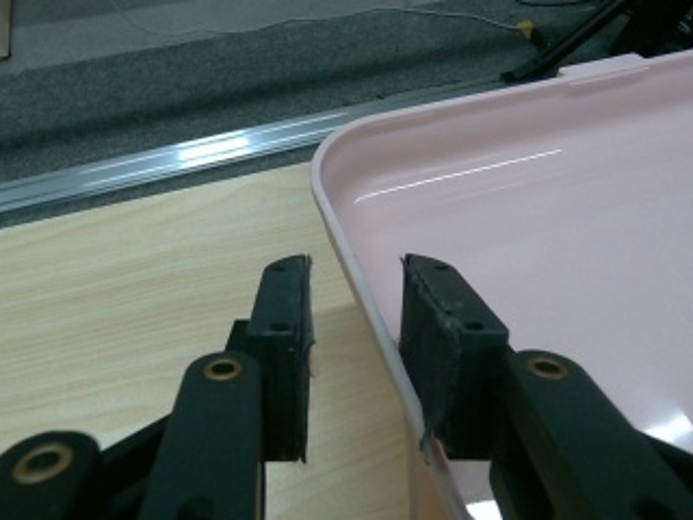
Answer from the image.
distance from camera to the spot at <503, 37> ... 133.1 centimetres
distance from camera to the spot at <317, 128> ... 108.1 centimetres
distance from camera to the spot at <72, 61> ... 120.4 centimetres
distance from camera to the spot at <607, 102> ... 19.4 centimetres
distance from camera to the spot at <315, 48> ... 126.8 centimetres
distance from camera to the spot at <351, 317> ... 21.8 centimetres
